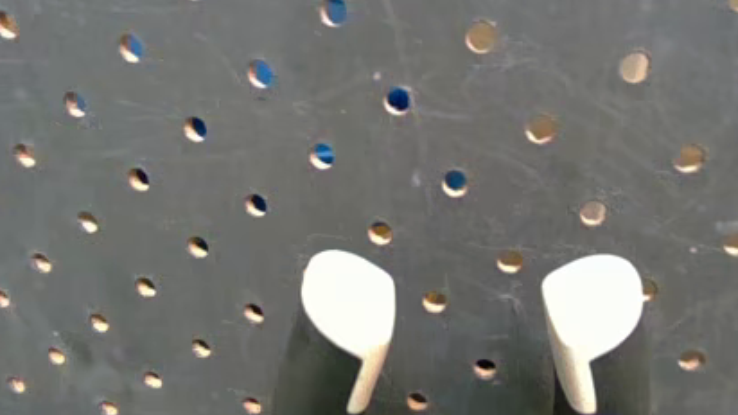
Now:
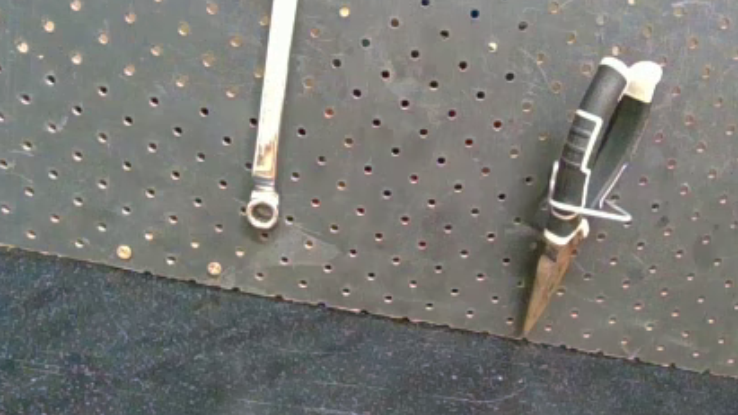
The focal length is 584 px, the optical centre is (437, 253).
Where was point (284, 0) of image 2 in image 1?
out of view
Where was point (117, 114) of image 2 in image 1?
out of view
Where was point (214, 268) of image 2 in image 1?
out of view
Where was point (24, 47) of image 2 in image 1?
out of view
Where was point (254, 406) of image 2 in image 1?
out of view
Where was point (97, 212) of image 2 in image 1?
out of view
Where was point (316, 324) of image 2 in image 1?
out of view
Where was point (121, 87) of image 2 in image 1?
out of view
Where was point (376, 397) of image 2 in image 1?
out of view
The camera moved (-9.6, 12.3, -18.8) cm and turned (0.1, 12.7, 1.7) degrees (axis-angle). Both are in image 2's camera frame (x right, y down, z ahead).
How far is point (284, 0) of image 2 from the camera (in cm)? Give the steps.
In image 1: out of view, so can't triangulate
Estimated depth ≈ 28.7 cm
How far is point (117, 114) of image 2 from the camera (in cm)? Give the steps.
In image 1: out of view, so can't triangulate
Estimated depth ≈ 31.0 cm
